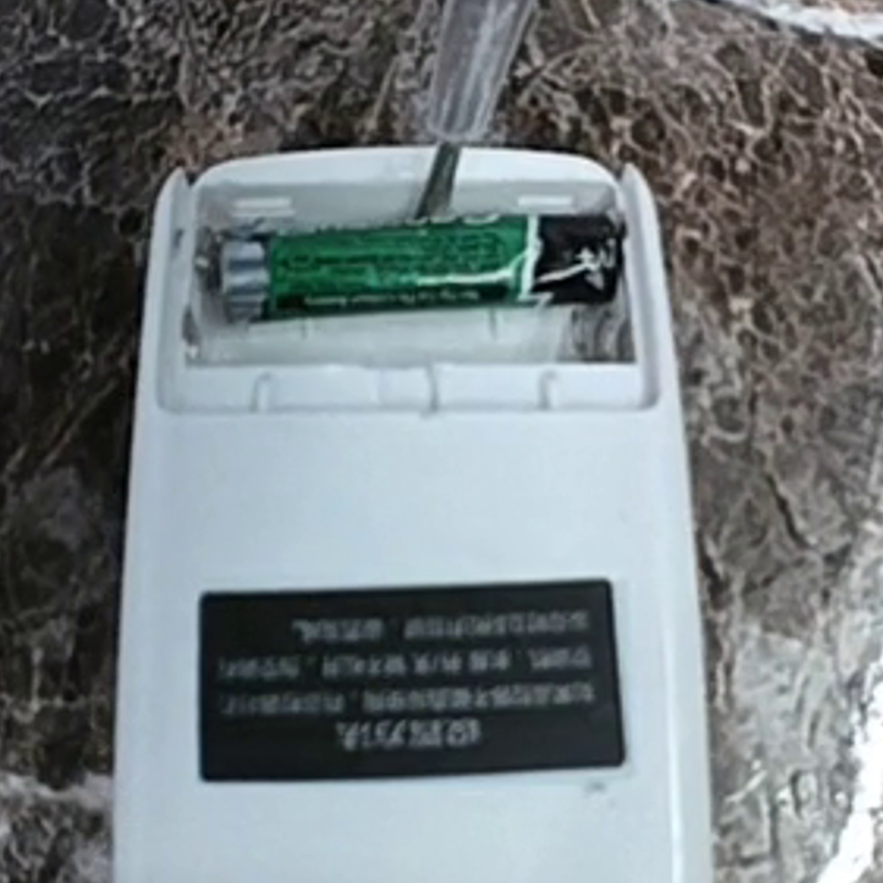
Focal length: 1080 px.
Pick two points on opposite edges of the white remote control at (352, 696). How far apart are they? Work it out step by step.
True size ≈ 5.2 cm
Opposite edges: (117, 696), (705, 696)
Apparent size = 705 - 117 = 588 px
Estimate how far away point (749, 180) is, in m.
0.124
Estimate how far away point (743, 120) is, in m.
0.125
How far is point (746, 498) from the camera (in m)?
0.119
